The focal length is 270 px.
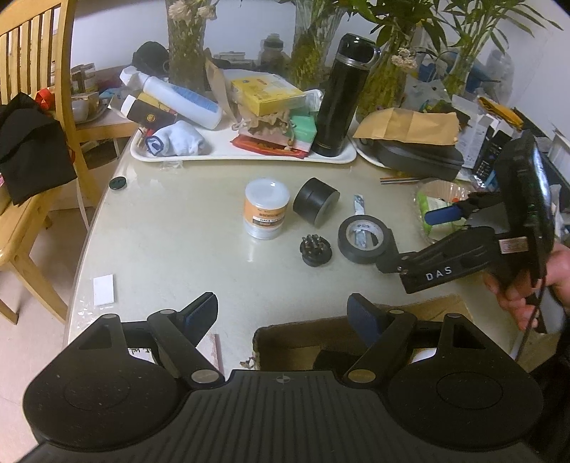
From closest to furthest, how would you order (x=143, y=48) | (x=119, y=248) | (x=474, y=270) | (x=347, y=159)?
(x=474, y=270)
(x=119, y=248)
(x=347, y=159)
(x=143, y=48)

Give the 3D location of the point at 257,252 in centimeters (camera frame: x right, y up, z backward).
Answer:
(-3.2, -1.8, -32.8)

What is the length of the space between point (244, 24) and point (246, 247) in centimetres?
88.1

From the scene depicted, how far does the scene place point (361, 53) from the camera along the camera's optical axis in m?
0.323

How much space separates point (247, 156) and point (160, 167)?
0.480 feet

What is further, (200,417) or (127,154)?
(127,154)

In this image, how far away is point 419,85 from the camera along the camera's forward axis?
59.1cm

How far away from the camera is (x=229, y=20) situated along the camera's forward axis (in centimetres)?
70.5

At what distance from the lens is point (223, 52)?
0.765 meters

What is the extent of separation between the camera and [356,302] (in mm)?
125

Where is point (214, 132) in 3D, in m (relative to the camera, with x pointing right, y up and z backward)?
(-0.132, 0.202, -0.472)

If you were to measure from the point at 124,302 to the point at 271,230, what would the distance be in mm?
199

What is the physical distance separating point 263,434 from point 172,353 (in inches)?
1.62

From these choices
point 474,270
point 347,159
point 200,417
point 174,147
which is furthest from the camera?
point 347,159

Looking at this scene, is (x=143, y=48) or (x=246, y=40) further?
(x=246, y=40)

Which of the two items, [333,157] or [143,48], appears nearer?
[333,157]

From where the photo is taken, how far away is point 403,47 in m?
0.365

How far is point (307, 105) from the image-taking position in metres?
0.447

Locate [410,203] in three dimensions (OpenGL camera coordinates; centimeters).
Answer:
(23.7, 6.4, -45.1)

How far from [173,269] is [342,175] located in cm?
32.8

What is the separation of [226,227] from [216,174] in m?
0.111

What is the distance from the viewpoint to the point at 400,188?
1.557ft

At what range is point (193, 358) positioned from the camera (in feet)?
0.225
